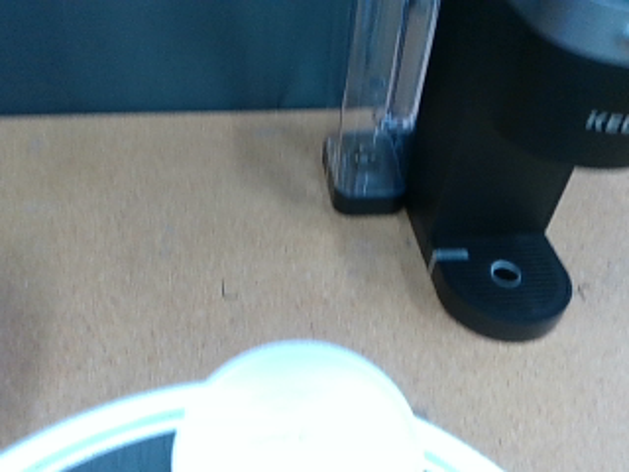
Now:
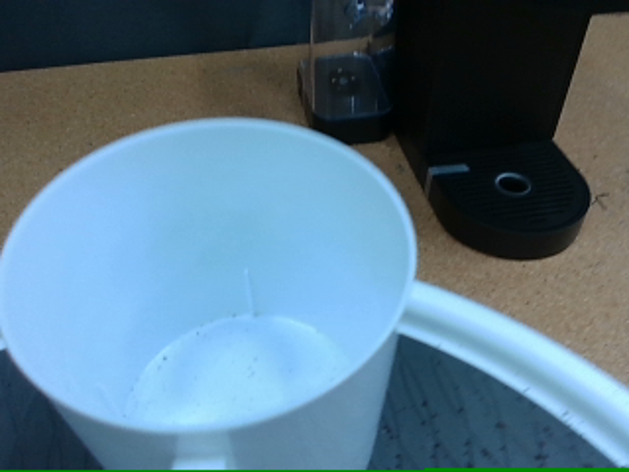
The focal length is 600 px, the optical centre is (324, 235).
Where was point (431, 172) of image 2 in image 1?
[435, 254]
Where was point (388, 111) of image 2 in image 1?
[401, 190]
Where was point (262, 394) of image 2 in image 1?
out of view
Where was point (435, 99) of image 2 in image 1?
[443, 194]
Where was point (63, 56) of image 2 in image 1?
[113, 105]
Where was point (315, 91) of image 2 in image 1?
[338, 169]
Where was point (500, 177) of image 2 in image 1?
[495, 266]
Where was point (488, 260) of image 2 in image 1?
[477, 340]
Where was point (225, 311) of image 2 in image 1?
hidden
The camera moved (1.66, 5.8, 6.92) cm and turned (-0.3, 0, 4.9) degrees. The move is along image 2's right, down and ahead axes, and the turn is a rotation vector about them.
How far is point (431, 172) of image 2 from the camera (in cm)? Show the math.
Same point in image 1: (435, 254)
Lens distortion: small
Corrected for the turn = (435, 254) rotated by (0.3, 0, -4.9) degrees = (436, 241)
Shift in y = 241 − 172 = 69 px
Pixels from centre = 241 − 235 = 6 px
Depth = (focal length × move down − pixels from centre × move ahead) / shift = (600 × 5.8 − 6 × 6.92) / 69 = (3480 − 41.52) / 69 = 3438.48 / 69 = 49.8 cm
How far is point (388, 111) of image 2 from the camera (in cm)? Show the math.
Same point in image 1: (401, 190)
Lens distortion: small
Corrected for the turn = (401, 190) rotated by (0.3, 0, -4.9) degrees = (397, 180)
Shift in y = 180 − 111 = 69 px
Pixels from centre = 180 − 235 = -55 px
Depth = (focal length × move down − pixels from centre × move ahead) / shift = (600 × 5.8 − (-55) × 6.92) / 69 = (3480 − (-380.6)) / 69 = 3860.6 / 69 = 56.0 cm
